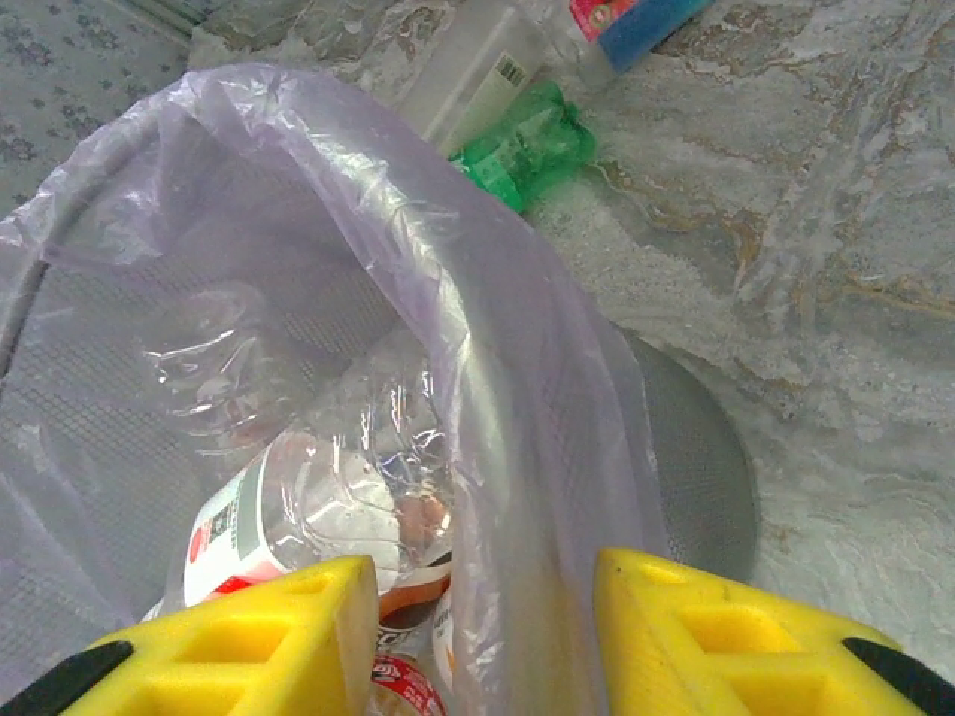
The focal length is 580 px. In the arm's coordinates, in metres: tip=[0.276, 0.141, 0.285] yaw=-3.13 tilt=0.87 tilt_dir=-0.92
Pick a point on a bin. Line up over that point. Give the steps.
Bin: at (491, 300)
Where the gripper would land: (781, 508)
Error right in the image ≈ 0.008 m (measured in the arm's xy plane; from this camera angle, the point appears left of the landing spot)
Error up in the image ≈ 0.043 m
Image right, in the arm's axes = (cos(yaw), sin(yaw)) = (cos(-3.13), sin(-3.13)) = (-1.000, -0.012)
Image up, in the arm's axes = (-sin(yaw), cos(yaw)) = (0.012, -1.000)
Move = error right × image right + error up × image up = 0.008 × (-1.000, -0.012) + 0.043 × (0.012, -1.000) = (-0.007, -0.043) m
Goal = tip + move = (0.276, 0.141) + (-0.007, -0.043) = (0.269, 0.098) m
Length of the move = √((-0.007)² + (-0.043)²) = 0.044 m
Already lined up (within 0.02 m)? 0.044 ≥ 0.02, so no
